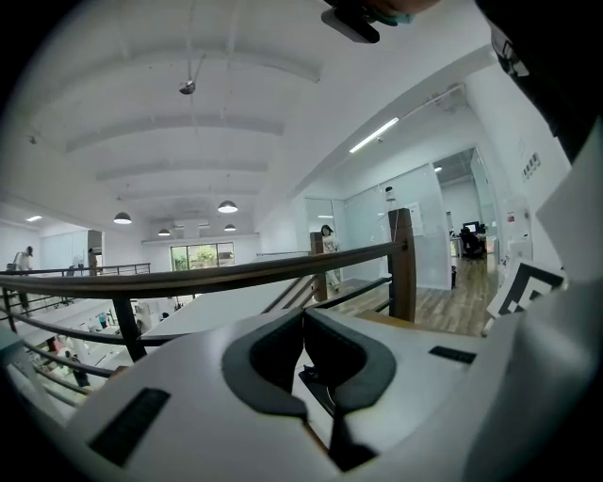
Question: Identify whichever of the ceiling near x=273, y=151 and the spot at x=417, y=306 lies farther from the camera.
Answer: ceiling near x=273, y=151

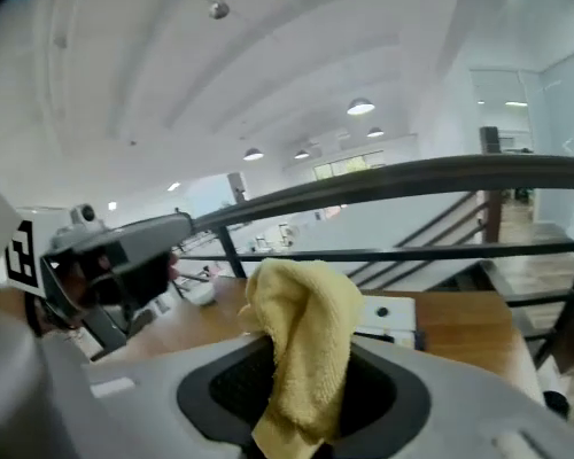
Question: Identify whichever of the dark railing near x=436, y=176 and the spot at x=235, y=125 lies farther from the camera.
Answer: spot at x=235, y=125

